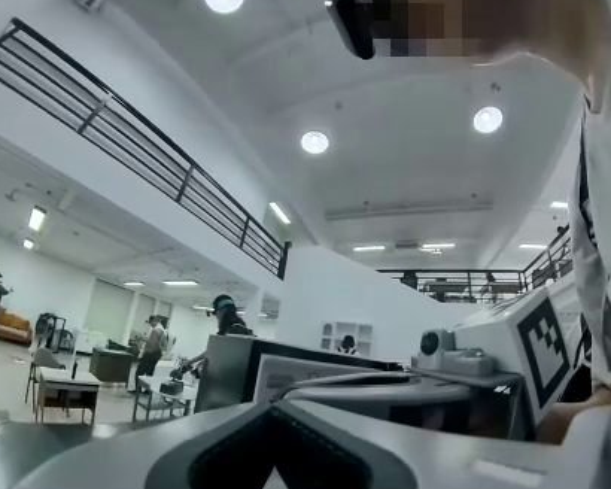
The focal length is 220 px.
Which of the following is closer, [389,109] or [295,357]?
[295,357]

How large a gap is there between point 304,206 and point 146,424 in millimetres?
6320

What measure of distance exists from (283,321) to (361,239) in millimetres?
4886

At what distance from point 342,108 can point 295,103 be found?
0.927 metres

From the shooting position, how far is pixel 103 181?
5.905 feet

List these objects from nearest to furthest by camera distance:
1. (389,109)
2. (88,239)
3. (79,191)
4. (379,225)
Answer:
(79,191)
(88,239)
(389,109)
(379,225)

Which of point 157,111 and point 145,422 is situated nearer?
point 145,422

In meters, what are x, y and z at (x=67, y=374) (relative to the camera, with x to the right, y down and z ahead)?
(-2.359, 1.194, 1.222)

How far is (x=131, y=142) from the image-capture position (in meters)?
2.292

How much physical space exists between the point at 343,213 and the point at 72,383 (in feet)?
24.309

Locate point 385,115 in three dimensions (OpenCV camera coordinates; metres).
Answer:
(1.669, -2.683, 4.459)

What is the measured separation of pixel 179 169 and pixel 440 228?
24.349ft

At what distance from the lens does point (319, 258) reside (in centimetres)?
518.3

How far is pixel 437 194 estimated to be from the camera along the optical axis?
5974 mm

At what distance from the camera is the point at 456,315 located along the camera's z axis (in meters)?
3.659

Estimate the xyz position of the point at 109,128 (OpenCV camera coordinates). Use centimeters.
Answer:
(-223.5, -152.9, 201.8)

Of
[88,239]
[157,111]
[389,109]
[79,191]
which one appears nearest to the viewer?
[79,191]

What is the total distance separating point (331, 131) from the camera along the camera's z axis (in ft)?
16.284

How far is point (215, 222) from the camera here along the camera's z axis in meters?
3.664

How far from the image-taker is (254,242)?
4.599 metres

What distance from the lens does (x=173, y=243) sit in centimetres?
271.4

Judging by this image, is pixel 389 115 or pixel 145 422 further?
pixel 389 115

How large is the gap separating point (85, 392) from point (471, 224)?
9389 mm
